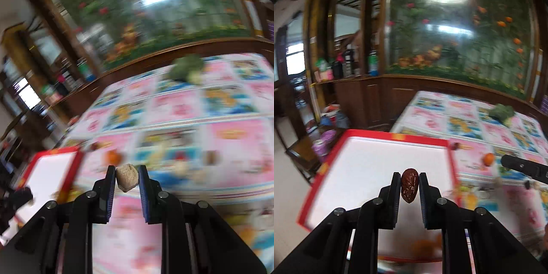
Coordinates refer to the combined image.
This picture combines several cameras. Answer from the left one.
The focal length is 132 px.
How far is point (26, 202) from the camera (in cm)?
13.3
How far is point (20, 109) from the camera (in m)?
2.747
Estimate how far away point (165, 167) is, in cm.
20.6
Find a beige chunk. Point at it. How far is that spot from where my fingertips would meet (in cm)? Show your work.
Where the fingertips would meet: pixel (127, 173), depth ≈ 12.9 cm
Beige chunk: pixel (127, 177), depth ≈ 11.0 cm
Ahead = object depth − fingertip depth = 11.0 − 12.9 = -1.9 cm
Right of the fingertips ≈ 0.0 cm
Down from the fingertips ≈ -0.1 cm
Total distance = √(ahead² + right² + down²) = √((-1.9)² + 0.0² + (-0.1)²) = 1.9 cm
